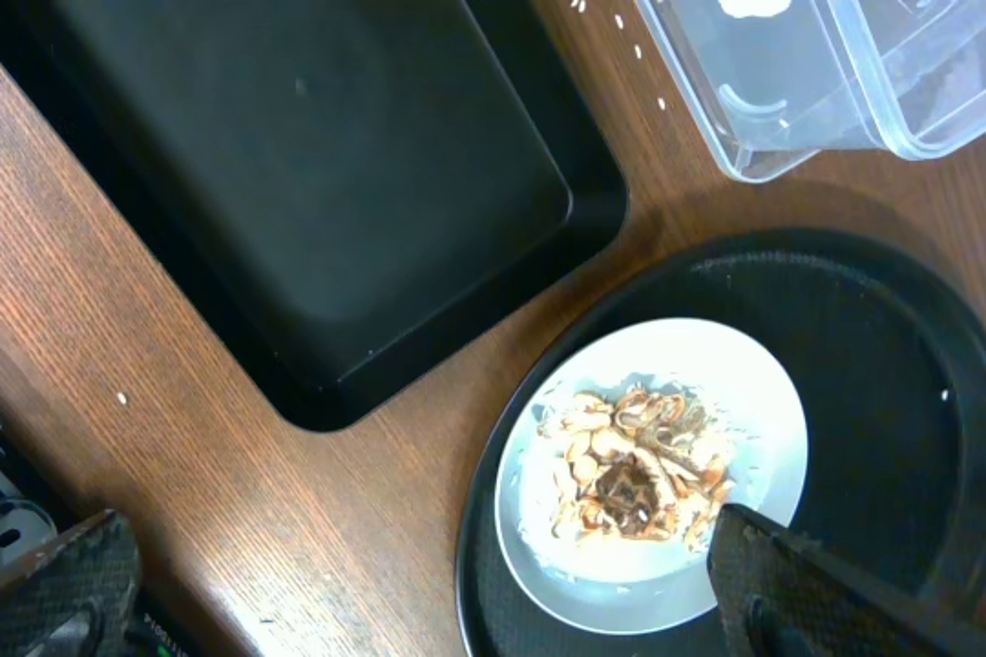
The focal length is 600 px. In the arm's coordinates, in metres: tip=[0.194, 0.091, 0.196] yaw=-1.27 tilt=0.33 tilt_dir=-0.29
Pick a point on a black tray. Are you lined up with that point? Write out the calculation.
Black tray: at (875, 338)
Where the gripper would land: (350, 320)
Gap right in the image ~ 0.316 m
Gap up in the image ~ -0.017 m
Image right, in the arm's axes = (cos(yaw), sin(yaw)) = (cos(-1.27), sin(-1.27)) = (0.296, -0.955)
Image up, in the arm's axes = (-sin(yaw), cos(yaw)) = (0.955, 0.296)
Move = gap right * image right + gap up * image up = 0.316 * (0.296, -0.955) + (-0.017) * (0.955, 0.296) = (0.077, -0.307) m
Target = tip + move = (0.194, 0.091) + (0.077, -0.307) = (0.271, -0.216) m
Distance to move = sqrt(0.077**2 + (-0.307)**2) = 0.317 m
Lined up (within 0.02 m)? 0.317 >= 0.02, so no
